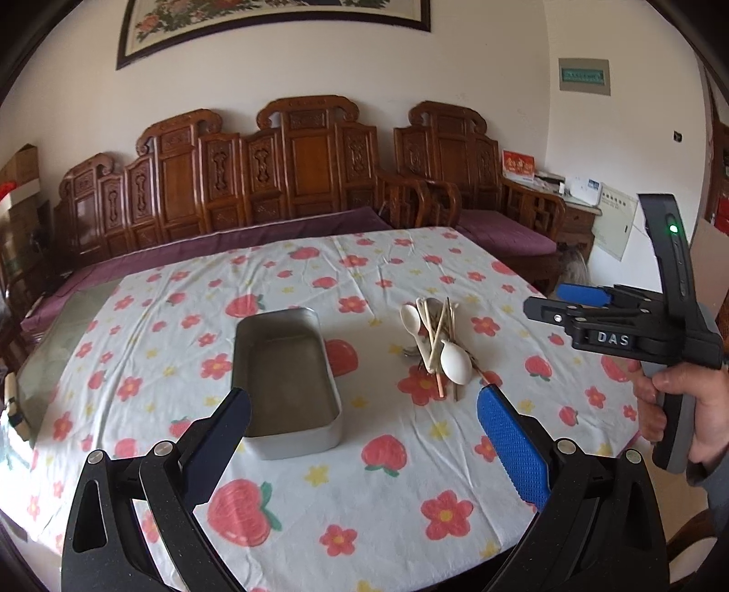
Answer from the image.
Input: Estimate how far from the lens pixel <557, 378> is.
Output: about 35.6 cm
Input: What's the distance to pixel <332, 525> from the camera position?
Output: about 21.2 cm
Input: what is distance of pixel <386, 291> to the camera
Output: about 55.2 cm
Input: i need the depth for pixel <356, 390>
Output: about 35.6 cm
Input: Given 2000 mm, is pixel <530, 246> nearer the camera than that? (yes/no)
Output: yes
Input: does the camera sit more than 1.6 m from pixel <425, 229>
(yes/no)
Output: no
